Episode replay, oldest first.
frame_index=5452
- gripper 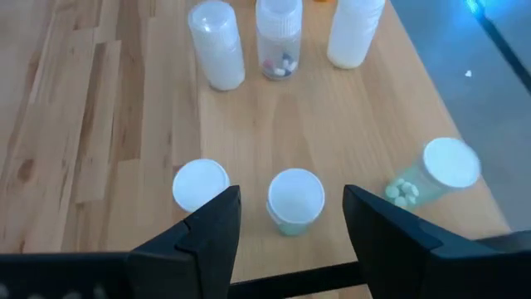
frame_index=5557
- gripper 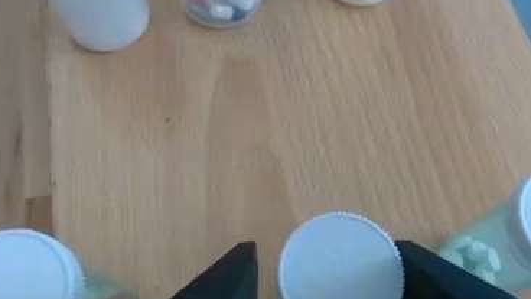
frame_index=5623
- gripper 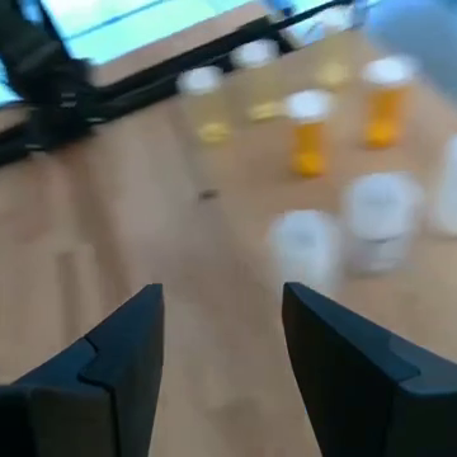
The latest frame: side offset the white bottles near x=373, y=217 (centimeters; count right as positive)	+8
